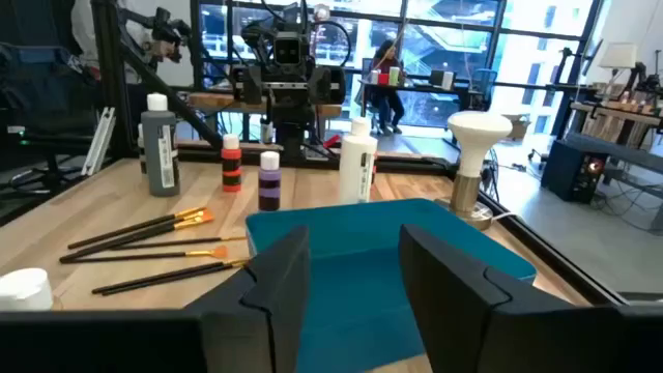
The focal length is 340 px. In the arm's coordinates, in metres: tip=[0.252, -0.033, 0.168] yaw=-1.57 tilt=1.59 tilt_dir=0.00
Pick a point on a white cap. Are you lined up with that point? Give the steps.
White cap: at (270, 156)
Going straight down, the gripper lands: below the image
Error right in the image ≈ -0.094 m
Error up in the image ≈ 0.379 m
Image right, in the arm's axes = (cos(yaw), sin(yaw)) = (cos(-1.57), sin(-1.57)) = (0.001, -1.000)
Image up, in the arm's axes = (-sin(yaw), cos(yaw)) = (1.000, 0.001)
Move = error right × image right + error up × image up = -0.094 × (0.001, -1.000) + 0.379 × (1.000, 0.001) = (0.379, 0.094) m
Target = tip + move = (0.252, -0.033) + (0.379, 0.094) = (0.631, 0.061) m
Length of the move = √(0.379² + 0.094²) = 0.390 m
Lined up (within 0.02 m)? 0.390 ≥ 0.02, so no
